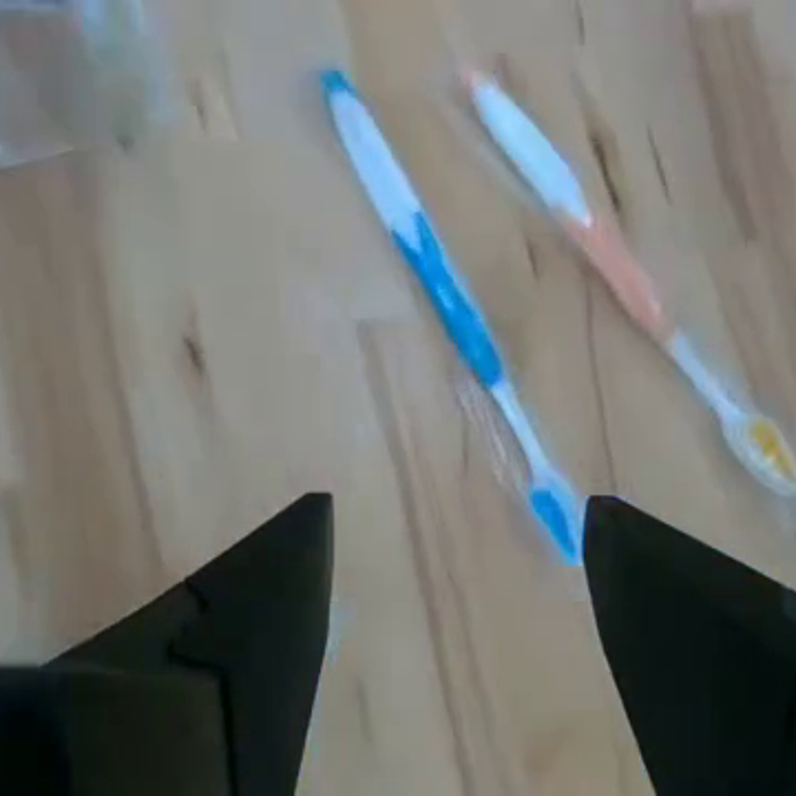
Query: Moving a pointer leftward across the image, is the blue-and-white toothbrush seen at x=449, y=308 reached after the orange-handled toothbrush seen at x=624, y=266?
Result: yes
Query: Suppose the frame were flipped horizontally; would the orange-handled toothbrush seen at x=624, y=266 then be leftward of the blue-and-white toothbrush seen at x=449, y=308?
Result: yes
